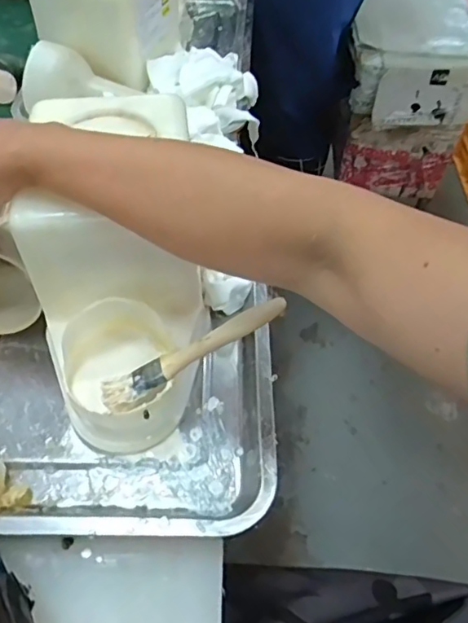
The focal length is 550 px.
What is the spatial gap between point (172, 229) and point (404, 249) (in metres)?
0.14

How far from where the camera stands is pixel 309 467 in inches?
48.88

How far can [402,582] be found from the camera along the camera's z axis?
20.41 inches

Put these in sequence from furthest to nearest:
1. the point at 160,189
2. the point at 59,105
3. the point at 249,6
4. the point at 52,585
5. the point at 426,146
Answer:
the point at 426,146 → the point at 249,6 → the point at 59,105 → the point at 52,585 → the point at 160,189

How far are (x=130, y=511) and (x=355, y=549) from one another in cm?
87.6

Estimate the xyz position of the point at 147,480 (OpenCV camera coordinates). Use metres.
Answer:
(-0.066, 0.127, 0.424)

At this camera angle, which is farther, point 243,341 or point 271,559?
point 271,559

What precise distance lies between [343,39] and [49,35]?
653 millimetres

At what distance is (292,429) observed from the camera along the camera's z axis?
128.2 centimetres

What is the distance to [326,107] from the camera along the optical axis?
116.0cm

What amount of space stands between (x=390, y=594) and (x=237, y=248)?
370 millimetres

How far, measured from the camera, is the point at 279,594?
1.704ft

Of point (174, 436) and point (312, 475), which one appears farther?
point (312, 475)

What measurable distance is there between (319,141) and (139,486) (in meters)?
1.03

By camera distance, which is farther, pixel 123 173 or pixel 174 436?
pixel 174 436

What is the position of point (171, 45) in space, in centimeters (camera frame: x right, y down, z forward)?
(-8.2, -35.1, 69.2)

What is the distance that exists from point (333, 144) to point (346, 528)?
0.85 metres

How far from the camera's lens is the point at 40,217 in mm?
365

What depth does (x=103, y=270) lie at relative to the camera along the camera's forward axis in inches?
16.22

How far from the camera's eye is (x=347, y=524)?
117.4 centimetres

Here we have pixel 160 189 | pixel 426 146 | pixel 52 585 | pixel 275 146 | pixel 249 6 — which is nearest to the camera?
pixel 160 189

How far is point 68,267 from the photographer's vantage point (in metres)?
0.40

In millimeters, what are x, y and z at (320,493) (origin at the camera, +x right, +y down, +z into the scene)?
(185, 387, 1203)
